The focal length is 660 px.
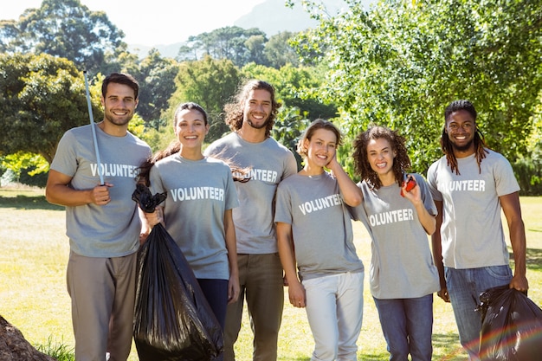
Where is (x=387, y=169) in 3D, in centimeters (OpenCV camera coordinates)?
(76, -7, 426)

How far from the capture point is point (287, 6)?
42.7ft

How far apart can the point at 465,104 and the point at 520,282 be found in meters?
1.22

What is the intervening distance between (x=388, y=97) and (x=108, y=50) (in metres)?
71.5

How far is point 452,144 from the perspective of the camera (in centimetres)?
442

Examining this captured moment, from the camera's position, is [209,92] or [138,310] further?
[209,92]

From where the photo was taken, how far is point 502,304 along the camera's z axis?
4020mm

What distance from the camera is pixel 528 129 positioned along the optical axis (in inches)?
500

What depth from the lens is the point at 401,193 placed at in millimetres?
4121

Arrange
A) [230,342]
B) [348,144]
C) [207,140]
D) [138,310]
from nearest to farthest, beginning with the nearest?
[138,310] < [230,342] < [348,144] < [207,140]

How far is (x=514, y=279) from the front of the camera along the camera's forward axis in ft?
13.6

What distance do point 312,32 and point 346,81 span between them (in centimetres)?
159

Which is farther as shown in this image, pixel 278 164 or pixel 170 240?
pixel 278 164

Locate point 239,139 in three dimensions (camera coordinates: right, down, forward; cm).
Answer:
(-22, -29, 464)

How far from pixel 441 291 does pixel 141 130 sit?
2963 centimetres

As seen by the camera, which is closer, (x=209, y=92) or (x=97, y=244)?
(x=97, y=244)

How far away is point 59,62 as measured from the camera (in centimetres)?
2992

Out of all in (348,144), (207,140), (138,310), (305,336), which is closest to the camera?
(138,310)

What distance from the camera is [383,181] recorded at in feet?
14.3

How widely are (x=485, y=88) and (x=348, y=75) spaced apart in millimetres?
2613

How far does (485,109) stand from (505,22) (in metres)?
1.54

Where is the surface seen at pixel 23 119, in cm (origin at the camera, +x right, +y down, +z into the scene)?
(-1034, -257, 2744)

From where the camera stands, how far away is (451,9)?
11273mm
